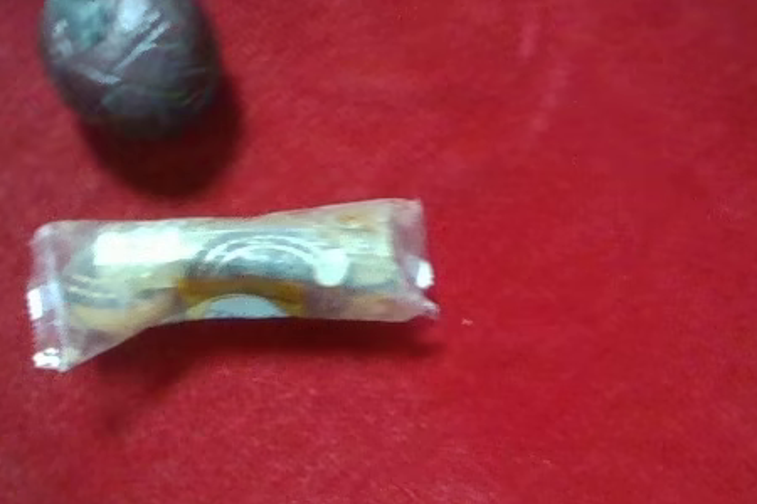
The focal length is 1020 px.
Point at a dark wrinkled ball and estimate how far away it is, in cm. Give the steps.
Pixel: (128, 46)
Endpoints: (54, 83), (204, 16)
Span in pixels = sqrt((204 - 54)^2 + (83 - 16)^2) = 164 px
Physical span: about 5.4 cm
Depth = focal length * physical span / span in pixels = 1020 * 5.4 / 164 = 33.6 cm
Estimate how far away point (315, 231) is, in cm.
34.3
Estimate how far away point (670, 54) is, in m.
0.400
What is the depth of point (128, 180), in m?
0.378
